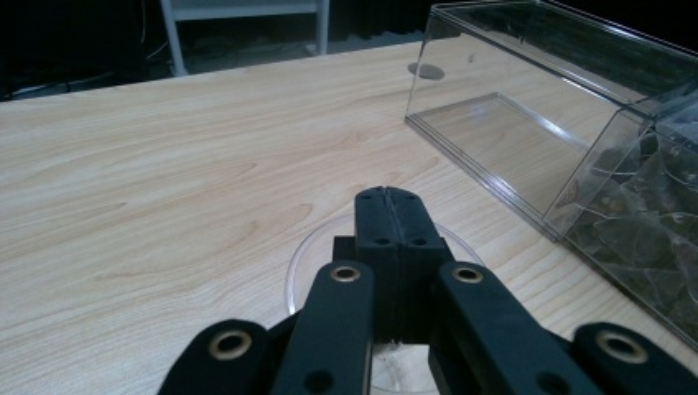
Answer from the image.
1. Looking at this photo, what's the depth of pixel (x=32, y=285) (millimeters)? No need to be exact.
200mm
2. Looking at this photo, what's the depth of pixel (x=547, y=321) (millimeters)? No need to be exact.
221mm
3. Looking at this photo, what's the depth of pixel (x=244, y=63) (millimeters)? No need to be exact.
1777mm
4. Looking at this photo, what's the depth of pixel (x=631, y=104) (millimeters)? No need to be exact.
204mm
5. Looking at this photo, what's the depth of pixel (x=46, y=224) (millimeters)? No need to be exact.
230mm
6. Looking at this photo, what's the depth of pixel (x=550, y=102) (millimeters)? No need to be exact.
238mm
